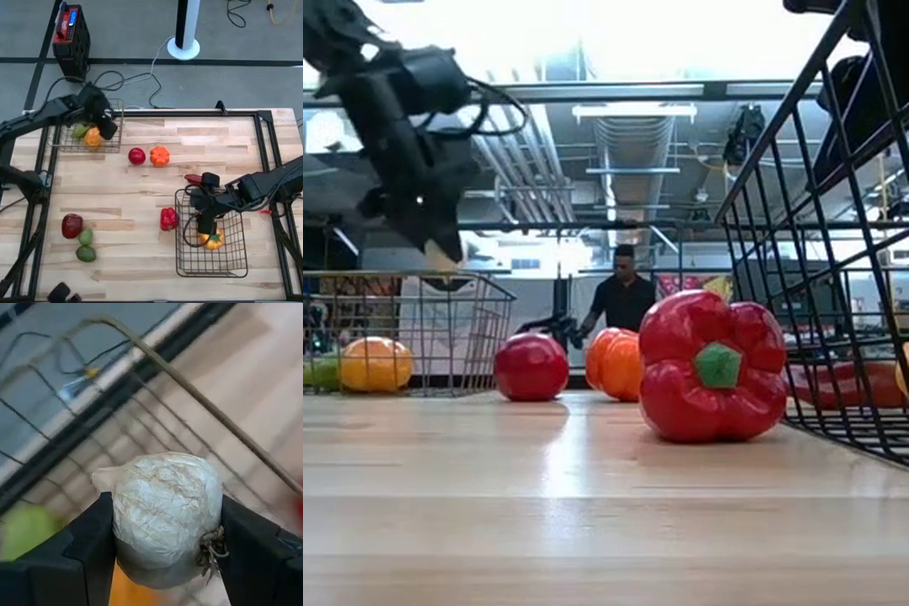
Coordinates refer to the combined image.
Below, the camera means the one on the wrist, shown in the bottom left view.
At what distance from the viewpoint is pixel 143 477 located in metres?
0.087

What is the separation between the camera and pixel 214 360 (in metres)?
0.289

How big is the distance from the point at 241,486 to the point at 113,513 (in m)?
0.194

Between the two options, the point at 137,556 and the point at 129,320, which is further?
the point at 129,320

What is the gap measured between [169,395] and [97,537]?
9.00 inches

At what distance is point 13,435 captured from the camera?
112.9cm

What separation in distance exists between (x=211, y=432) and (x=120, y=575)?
0.155m

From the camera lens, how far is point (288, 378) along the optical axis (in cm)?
28.1

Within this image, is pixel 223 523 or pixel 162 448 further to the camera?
pixel 162 448

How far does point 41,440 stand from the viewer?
25.7cm

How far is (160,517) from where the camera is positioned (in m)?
0.080

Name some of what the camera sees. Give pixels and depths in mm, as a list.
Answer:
- white garlic (162, 513): 80 mm

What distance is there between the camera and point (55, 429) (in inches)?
10.17

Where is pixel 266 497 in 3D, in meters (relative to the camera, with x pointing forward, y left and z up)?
(0.253, -0.105, -0.040)

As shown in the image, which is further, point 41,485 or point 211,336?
point 211,336

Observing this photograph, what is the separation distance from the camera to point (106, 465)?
10.38 inches

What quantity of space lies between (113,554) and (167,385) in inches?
8.74

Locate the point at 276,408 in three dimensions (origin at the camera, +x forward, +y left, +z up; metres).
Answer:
(0.274, -0.123, 0.045)
